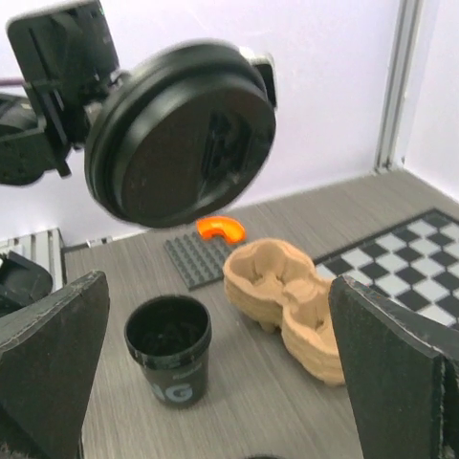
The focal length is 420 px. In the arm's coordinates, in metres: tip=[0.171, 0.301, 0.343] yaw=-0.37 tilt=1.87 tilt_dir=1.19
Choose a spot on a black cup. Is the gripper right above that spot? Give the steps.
Black cup: pixel (167, 327)
Spot straight below the gripper: below the image
Offset right in the image ~ -0.075 m
Offset up in the image ~ 0.220 m
Image right, in the arm's axes = (cos(yaw), sin(yaw)) = (cos(-0.37), sin(-0.37)) = (0.932, -0.362)
Image up, in the arm's axes = (-sin(yaw), cos(yaw)) = (0.362, 0.932)
Move = offset right * image right + offset up * image up = -0.075 * (0.932, -0.362) + 0.220 * (0.362, 0.932) = (0.010, 0.232) m
Target = tip + move = (0.171, 0.301) + (0.010, 0.232) = (0.181, 0.533) m
Distance to move = sqrt(0.010**2 + 0.232**2) = 0.232 m
Lined up (within 0.02 m)? 0.232 >= 0.02, so no
